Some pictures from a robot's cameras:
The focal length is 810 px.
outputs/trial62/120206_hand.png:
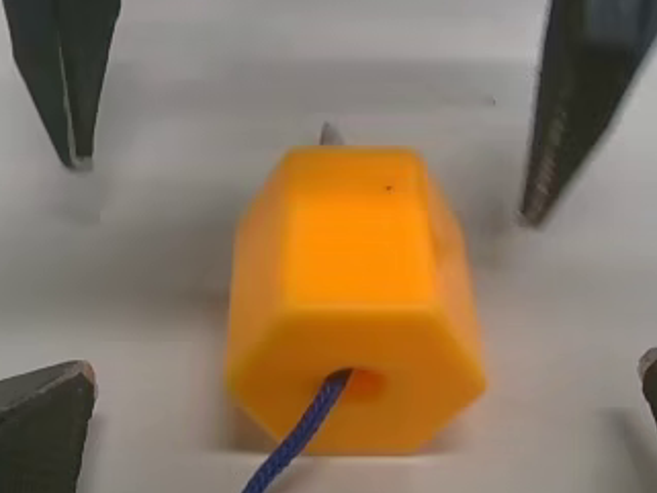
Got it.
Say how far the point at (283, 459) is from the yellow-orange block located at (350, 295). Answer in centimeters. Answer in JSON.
{"result_cm": 2.1}
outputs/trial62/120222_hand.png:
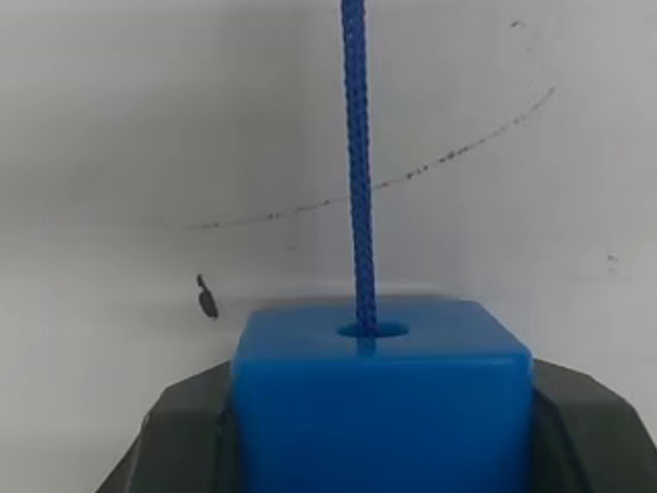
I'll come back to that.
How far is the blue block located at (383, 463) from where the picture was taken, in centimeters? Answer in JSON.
{"result_cm": 7.6}
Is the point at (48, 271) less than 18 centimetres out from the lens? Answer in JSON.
{"result": true}
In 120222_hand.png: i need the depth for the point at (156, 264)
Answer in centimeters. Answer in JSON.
{"result_cm": 11.4}
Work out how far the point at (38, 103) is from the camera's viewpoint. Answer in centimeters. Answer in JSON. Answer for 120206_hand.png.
{"result_cm": 12.0}
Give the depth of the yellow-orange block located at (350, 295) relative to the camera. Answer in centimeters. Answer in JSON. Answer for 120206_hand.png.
{"result_cm": 8.8}
